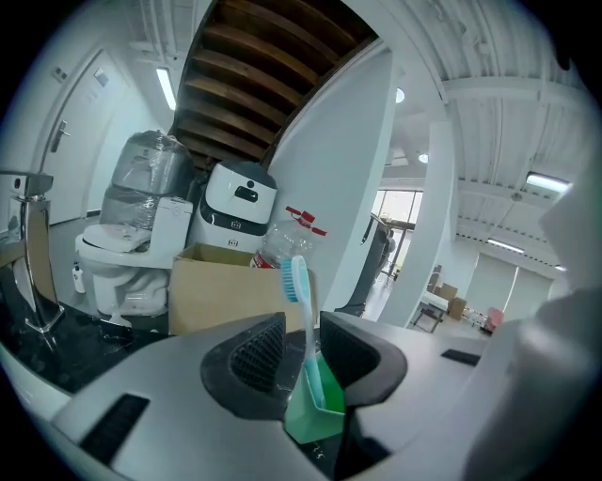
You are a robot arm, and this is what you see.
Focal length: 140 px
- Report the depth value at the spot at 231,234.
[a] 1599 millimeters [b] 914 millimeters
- [b] 914 millimeters
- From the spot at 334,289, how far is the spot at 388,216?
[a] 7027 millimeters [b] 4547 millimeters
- [a] 7027 millimeters
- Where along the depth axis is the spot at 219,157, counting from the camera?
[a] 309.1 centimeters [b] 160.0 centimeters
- [b] 160.0 centimeters
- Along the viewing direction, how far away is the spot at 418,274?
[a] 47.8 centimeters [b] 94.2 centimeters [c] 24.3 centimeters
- [b] 94.2 centimeters
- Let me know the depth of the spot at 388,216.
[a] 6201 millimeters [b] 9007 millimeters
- [a] 6201 millimeters
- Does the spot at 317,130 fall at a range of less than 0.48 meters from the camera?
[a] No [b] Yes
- [a] No
